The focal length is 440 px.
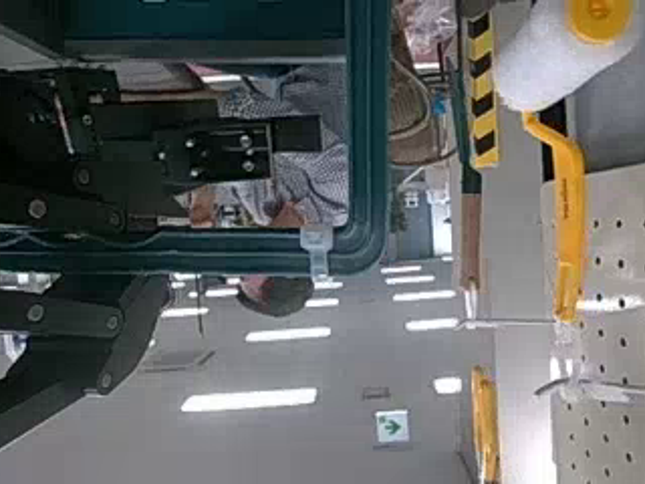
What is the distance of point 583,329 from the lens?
13.69 inches

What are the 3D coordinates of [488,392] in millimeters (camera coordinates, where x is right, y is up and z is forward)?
(147, -133, 372)

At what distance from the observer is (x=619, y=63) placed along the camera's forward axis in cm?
32.3

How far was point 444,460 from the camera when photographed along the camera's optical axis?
9.008ft

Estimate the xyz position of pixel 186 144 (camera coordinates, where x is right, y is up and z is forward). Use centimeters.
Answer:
(-6.4, 4.6, 21.4)

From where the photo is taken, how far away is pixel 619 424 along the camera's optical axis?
30.4cm

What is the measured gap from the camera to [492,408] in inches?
14.64

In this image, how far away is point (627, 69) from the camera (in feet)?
1.03

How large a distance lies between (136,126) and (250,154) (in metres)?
0.09

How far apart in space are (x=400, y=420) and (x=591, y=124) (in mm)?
3065

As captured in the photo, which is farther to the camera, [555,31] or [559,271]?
[559,271]

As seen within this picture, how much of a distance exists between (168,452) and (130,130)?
347.4 centimetres

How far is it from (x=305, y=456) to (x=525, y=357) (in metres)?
1.82

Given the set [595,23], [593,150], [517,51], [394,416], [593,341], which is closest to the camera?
[595,23]

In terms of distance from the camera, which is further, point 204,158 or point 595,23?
point 204,158

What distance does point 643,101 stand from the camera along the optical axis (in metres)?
0.30

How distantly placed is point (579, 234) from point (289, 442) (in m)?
3.24

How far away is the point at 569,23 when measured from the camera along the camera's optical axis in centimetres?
16.4

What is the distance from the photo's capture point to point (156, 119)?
26.8cm

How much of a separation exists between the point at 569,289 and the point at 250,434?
11.066ft

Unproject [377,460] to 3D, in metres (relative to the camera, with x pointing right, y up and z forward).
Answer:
(0.368, -1.448, 2.836)

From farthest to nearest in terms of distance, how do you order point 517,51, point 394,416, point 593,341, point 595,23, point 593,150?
1. point 394,416
2. point 593,150
3. point 593,341
4. point 517,51
5. point 595,23

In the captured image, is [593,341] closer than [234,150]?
No
